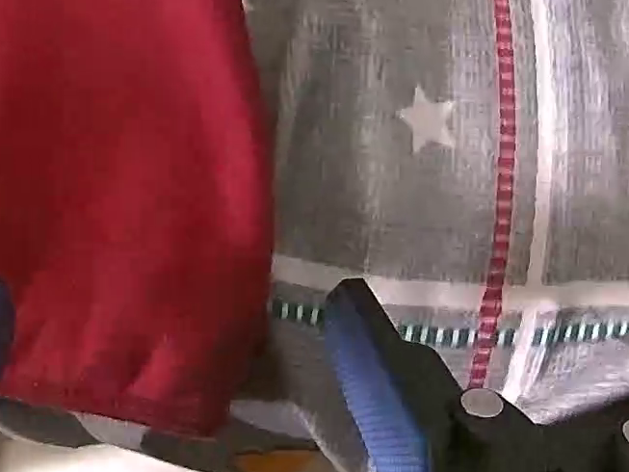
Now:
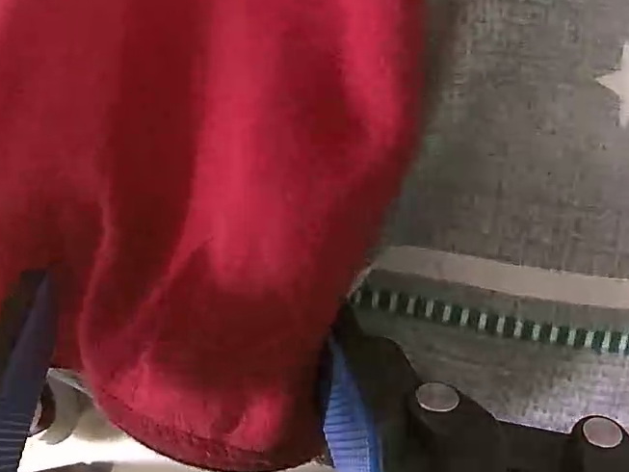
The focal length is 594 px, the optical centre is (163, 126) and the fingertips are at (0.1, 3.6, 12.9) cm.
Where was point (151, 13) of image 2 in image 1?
[27, 72]
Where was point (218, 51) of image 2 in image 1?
[84, 103]
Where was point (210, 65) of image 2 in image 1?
[78, 116]
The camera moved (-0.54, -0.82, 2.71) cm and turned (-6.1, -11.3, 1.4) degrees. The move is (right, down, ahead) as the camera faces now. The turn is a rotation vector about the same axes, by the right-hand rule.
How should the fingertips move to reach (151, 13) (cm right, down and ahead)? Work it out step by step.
Match in image 1: (27, 72)
Lens distortion: too large to triangulate
Estimated depth ≈ 12.9 cm
Right of the camera = (x - centre x) · depth / focal length = (151 - 163) · 12.9 / 594 = -0.3 cm
Down from the camera = (y - centre y) · depth / focal length = (13 - 126) · 12.9 / 594 = -2.5 cm
From the fingertips = (right, down, depth) - fingertips = (-0.3, -2.5, 12.9) - (0.1, 3.6, 12.9) = (-0.4, -6.1, 0.0) cm
Would closing now pinch that exact spot? no
